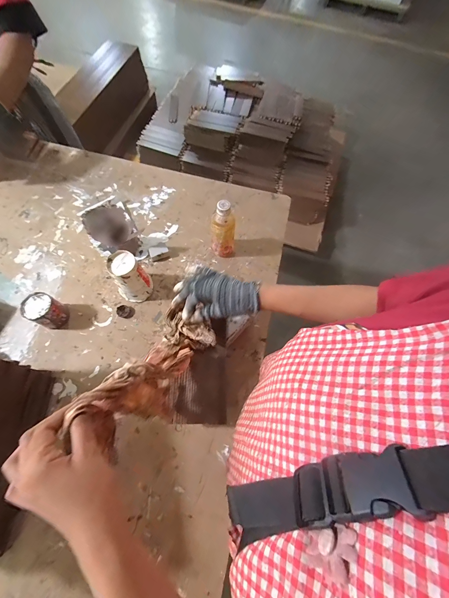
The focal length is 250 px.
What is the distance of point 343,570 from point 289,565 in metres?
0.043

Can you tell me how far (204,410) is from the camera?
0.465 metres

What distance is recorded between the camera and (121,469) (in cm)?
48.4

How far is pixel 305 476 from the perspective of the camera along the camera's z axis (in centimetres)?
18.8

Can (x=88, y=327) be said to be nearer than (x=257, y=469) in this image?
No

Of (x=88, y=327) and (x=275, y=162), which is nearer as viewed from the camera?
(x=88, y=327)

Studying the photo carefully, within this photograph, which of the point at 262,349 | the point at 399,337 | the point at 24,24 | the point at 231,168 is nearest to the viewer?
the point at 399,337

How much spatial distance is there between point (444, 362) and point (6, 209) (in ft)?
3.335

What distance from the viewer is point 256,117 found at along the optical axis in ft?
5.177

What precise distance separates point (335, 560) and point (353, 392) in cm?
10.4

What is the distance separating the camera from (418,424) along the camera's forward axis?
6.46 inches

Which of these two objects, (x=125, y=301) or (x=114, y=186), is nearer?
(x=125, y=301)

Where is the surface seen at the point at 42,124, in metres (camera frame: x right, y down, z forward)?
(-0.669, -0.642, 0.916)

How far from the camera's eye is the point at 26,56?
68.5cm

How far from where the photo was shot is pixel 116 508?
0.248m

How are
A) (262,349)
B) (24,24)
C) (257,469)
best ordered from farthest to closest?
(24,24)
(262,349)
(257,469)

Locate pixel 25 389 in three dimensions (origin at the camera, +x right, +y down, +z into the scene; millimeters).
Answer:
(-393, 180, 494)

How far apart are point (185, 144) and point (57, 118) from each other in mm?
874

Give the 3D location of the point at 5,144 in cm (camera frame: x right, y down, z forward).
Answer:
(-63.5, -44.8, 72.2)

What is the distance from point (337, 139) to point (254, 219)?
1.865m

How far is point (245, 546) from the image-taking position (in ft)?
0.666

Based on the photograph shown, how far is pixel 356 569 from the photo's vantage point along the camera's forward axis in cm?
14.1

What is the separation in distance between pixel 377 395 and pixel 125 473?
1.644 ft
